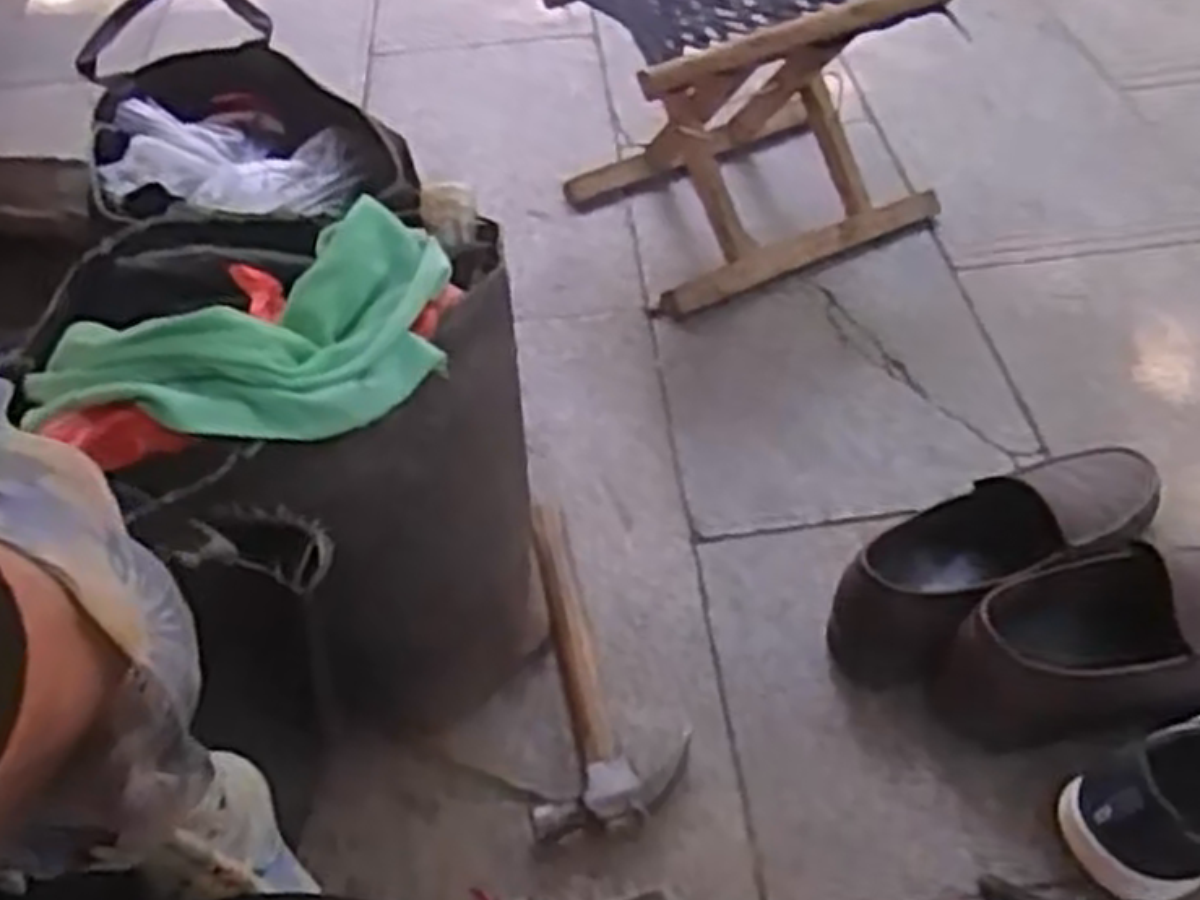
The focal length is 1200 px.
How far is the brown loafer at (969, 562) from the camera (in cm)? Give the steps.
Opposite edges: (830, 658), (1141, 453)
Physical size ≈ 26.5 cm
Size in pixels = √((1141 - 830)² + (658 - 453)²) = 372 px
Distance = focal length × physical size / size in pixels = 1200 × 26.5 / 372 = 85.5 cm
